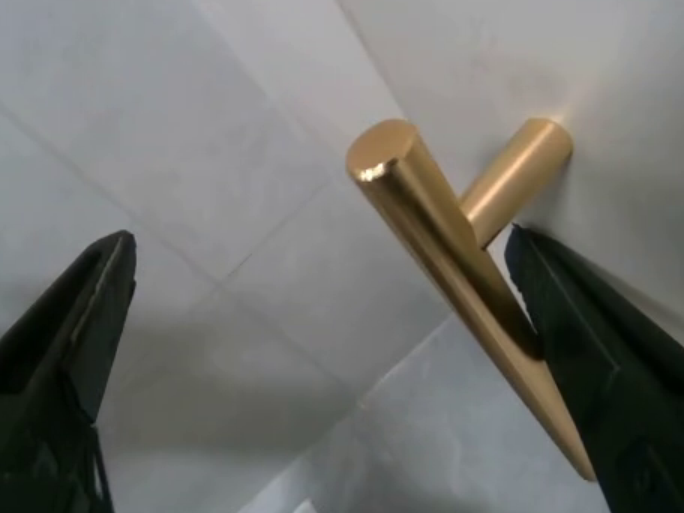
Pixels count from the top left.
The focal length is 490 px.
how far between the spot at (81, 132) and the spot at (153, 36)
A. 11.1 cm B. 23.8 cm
A

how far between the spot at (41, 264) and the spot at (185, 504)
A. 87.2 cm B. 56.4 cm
B

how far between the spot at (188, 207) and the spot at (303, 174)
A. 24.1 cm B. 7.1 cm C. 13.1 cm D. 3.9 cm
C

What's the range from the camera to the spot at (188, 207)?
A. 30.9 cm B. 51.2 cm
B

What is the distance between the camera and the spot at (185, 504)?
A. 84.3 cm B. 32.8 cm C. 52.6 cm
A

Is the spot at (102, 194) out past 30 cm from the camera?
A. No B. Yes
B

